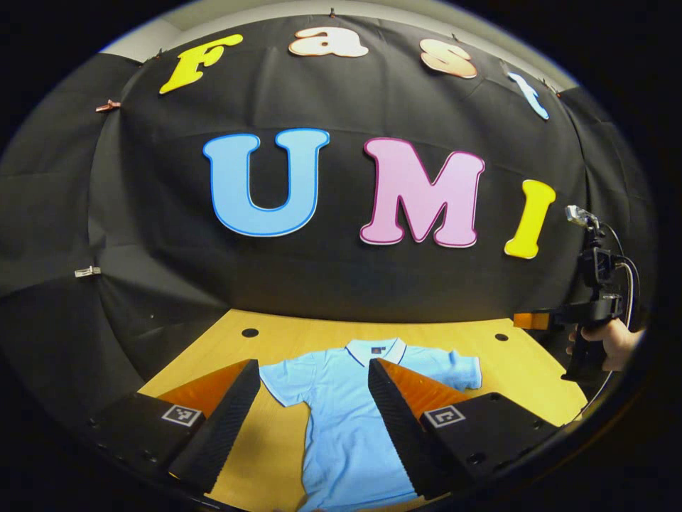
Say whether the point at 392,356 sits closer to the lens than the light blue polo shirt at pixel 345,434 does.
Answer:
Nope
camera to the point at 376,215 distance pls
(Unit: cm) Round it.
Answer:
56
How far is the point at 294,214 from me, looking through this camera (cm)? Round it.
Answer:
55
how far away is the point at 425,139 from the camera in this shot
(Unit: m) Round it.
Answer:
0.51
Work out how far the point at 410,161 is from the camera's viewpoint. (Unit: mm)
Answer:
526
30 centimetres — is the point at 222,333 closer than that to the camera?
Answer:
Nope
